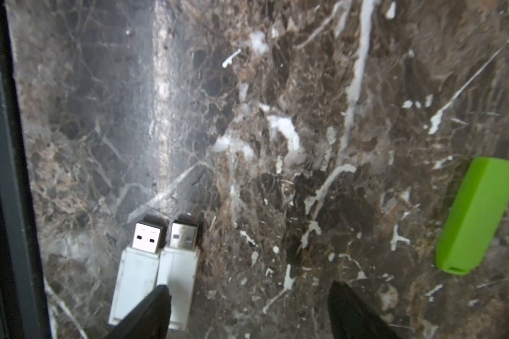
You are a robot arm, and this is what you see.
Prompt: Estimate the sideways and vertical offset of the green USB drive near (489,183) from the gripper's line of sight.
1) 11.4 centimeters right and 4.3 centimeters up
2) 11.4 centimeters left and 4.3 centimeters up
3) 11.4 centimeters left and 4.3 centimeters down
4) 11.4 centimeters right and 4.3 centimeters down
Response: 1)

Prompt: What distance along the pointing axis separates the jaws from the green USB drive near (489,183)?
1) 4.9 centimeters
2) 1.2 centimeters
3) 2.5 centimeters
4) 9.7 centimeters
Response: 3)

